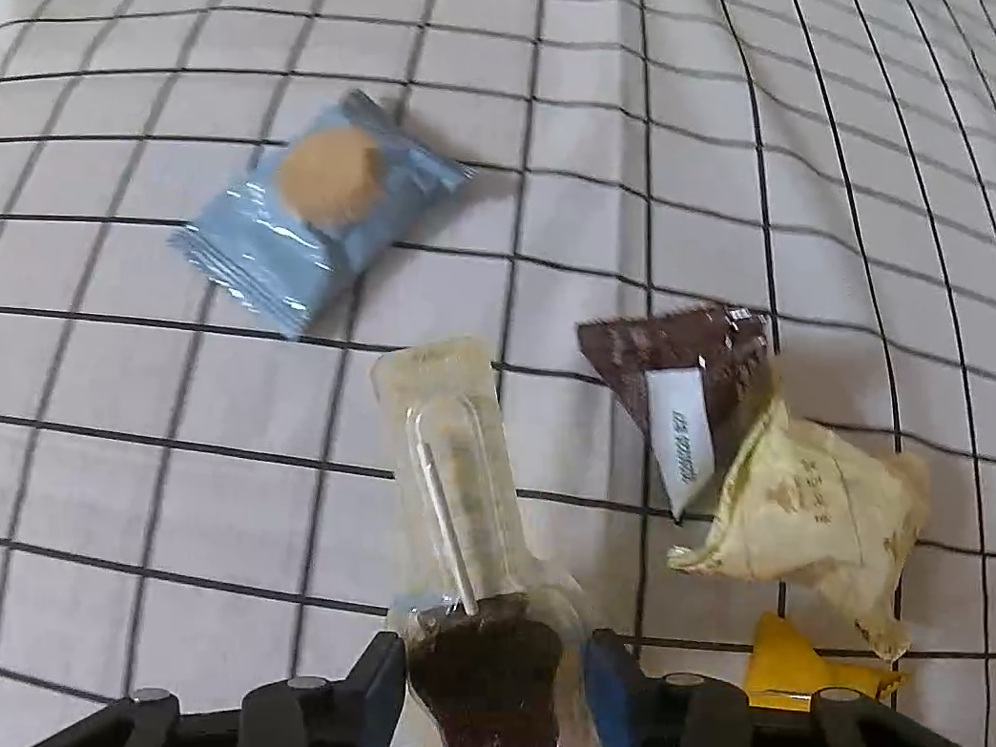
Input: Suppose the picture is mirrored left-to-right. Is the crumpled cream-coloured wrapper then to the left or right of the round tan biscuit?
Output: Left.
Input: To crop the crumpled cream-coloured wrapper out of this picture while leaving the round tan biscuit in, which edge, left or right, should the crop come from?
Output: Right.
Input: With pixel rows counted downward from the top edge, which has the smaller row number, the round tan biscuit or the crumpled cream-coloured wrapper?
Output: The round tan biscuit.
